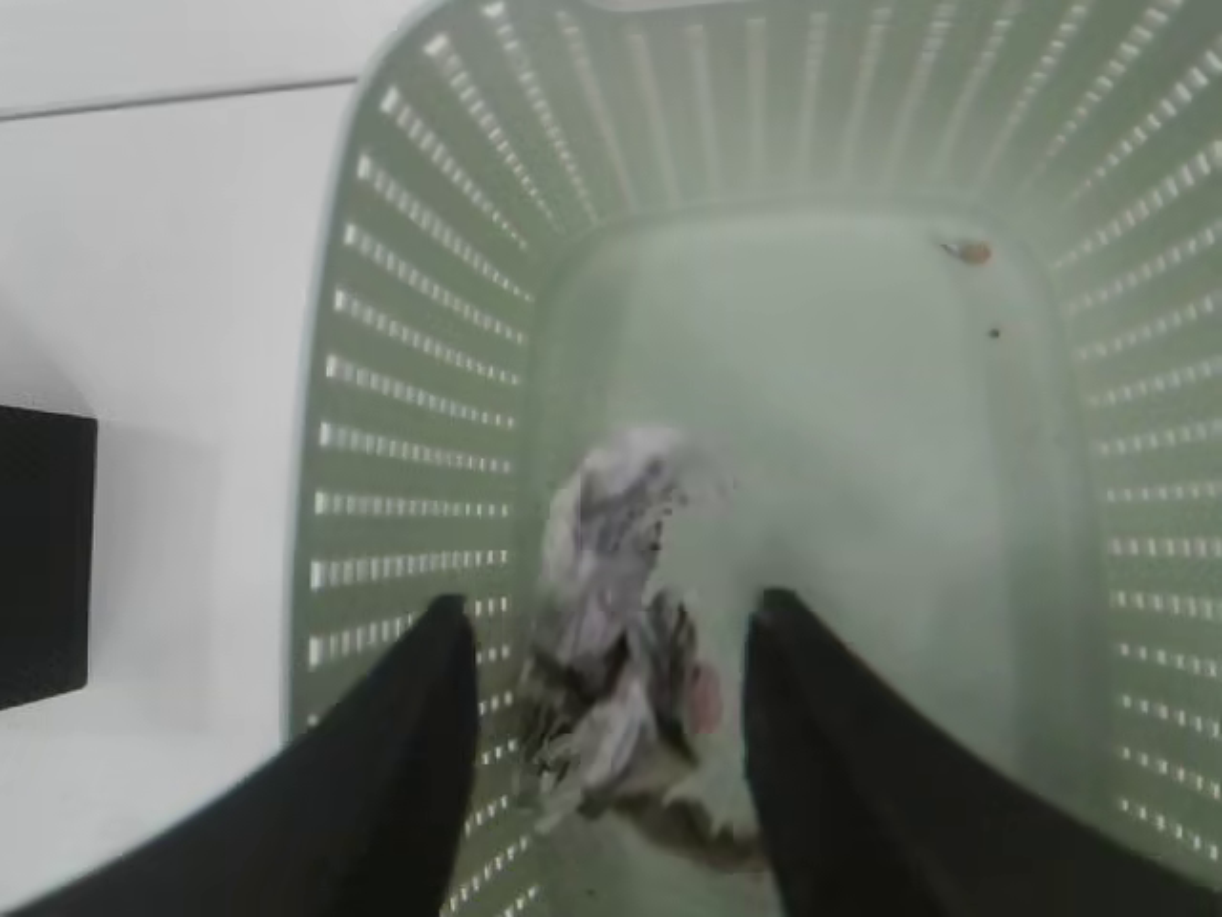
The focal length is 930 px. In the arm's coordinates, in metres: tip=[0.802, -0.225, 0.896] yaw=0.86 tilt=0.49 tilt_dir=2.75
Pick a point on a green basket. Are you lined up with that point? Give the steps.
Green basket: at (411, 381)
Spot straight below the gripper: (662, 549)
Offset right in the image ~ -0.045 m
Offset up in the image ~ 0.035 m
Image right, in the arm's axes = (cos(yaw), sin(yaw)) = (cos(0.86), sin(0.86)) = (0.652, 0.758)
Image up, in the arm's axes = (-sin(yaw), cos(yaw)) = (-0.758, 0.652)
Move = offset right * image right + offset up * image up = -0.045 * (0.652, 0.758) + 0.035 * (-0.758, 0.652) = (-0.056, -0.011) m
New position = tip + move = (0.802, -0.225) + (-0.056, -0.011) = (0.746, -0.236) m
Distance to move = sqrt((-0.056)**2 + (-0.011)**2) = 0.057 m
Lined up (within 0.02 m)? 0.057 >= 0.02, so no
